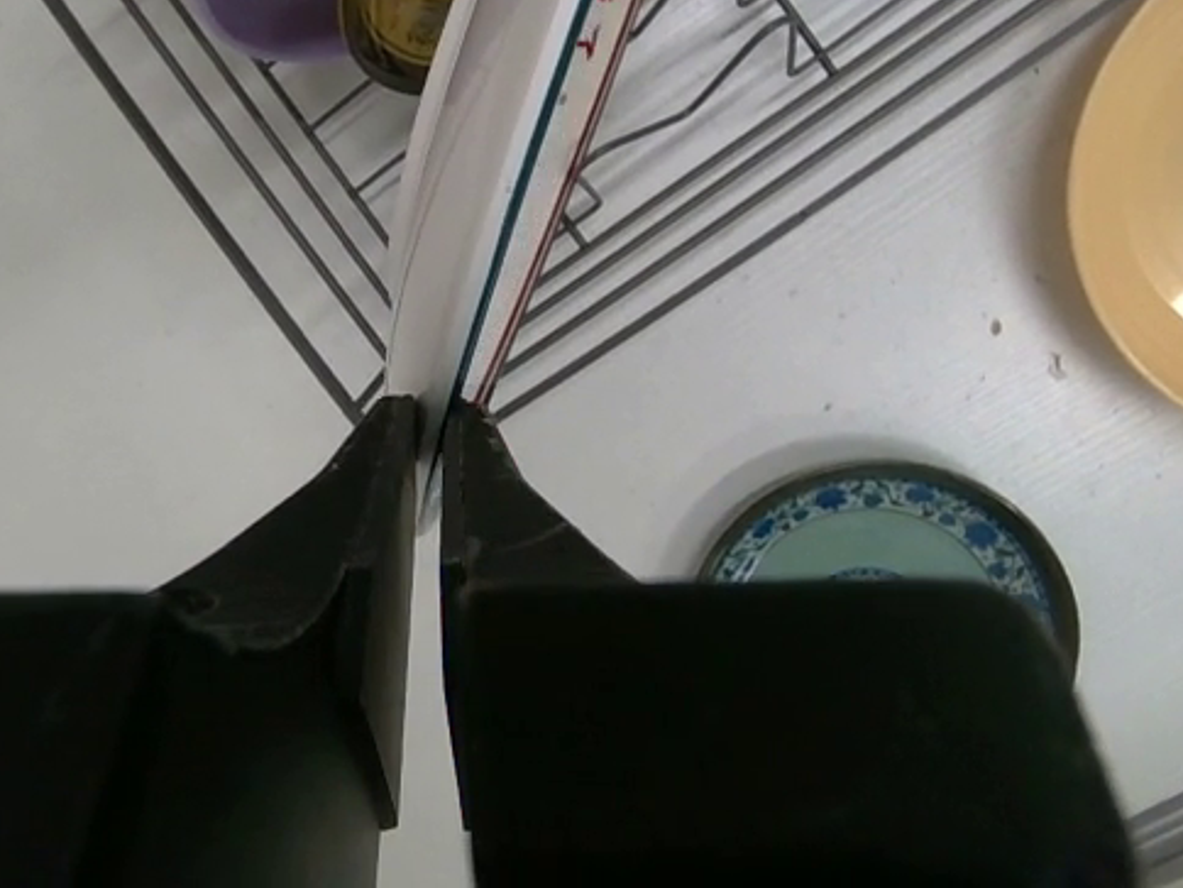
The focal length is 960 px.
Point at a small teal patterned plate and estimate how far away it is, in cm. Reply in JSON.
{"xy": [854, 522], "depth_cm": 38.7}
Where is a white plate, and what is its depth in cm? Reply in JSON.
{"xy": [538, 55], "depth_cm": 13.2}
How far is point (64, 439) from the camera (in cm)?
43.4
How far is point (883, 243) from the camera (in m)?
0.373
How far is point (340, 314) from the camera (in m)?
0.407
